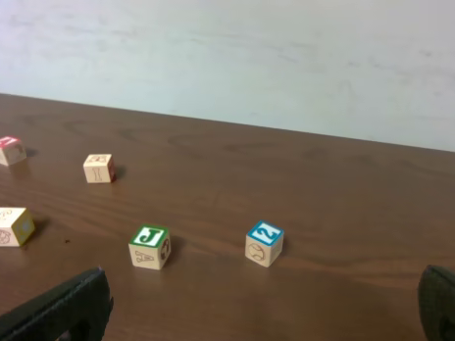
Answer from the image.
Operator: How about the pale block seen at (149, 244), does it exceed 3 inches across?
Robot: Nope
